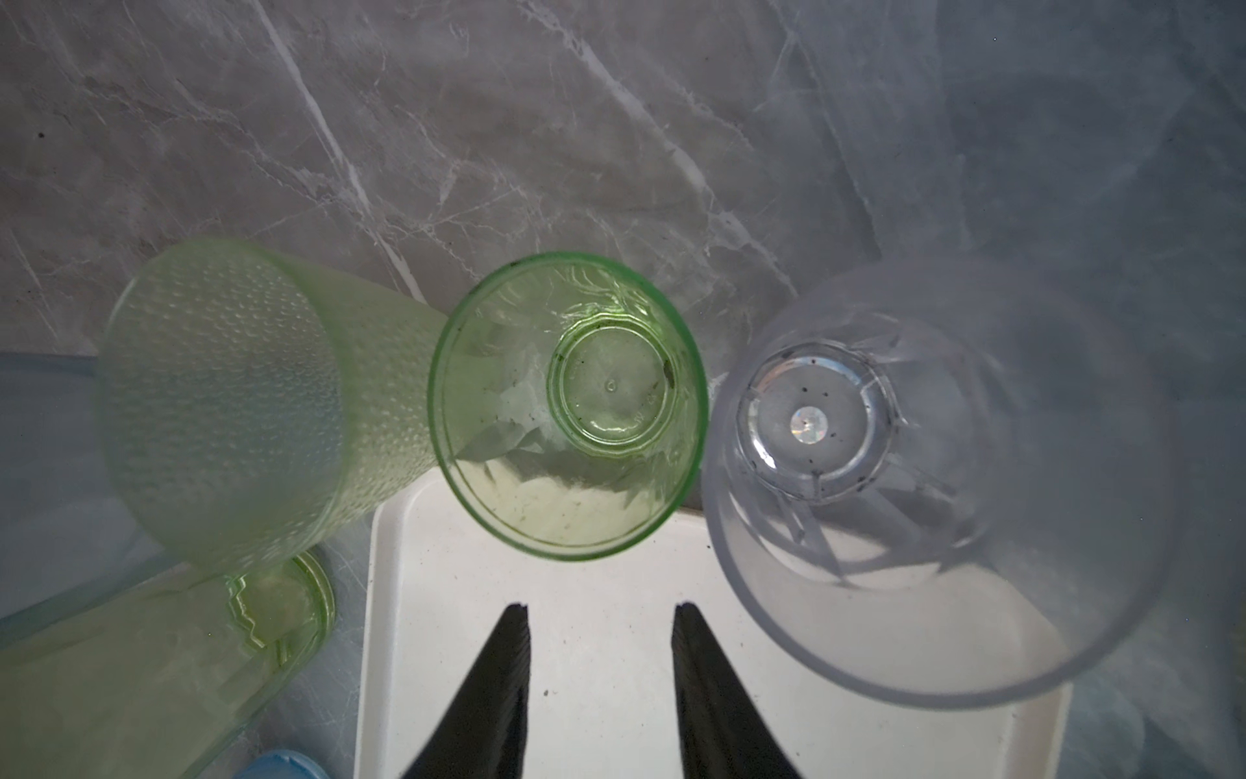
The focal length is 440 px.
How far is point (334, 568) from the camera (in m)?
0.220
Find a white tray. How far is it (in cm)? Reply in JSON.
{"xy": [448, 574], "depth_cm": 20.3}
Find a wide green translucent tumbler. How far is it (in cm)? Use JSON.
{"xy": [209, 393], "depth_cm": 13.3}
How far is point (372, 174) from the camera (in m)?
0.204
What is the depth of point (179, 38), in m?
0.221
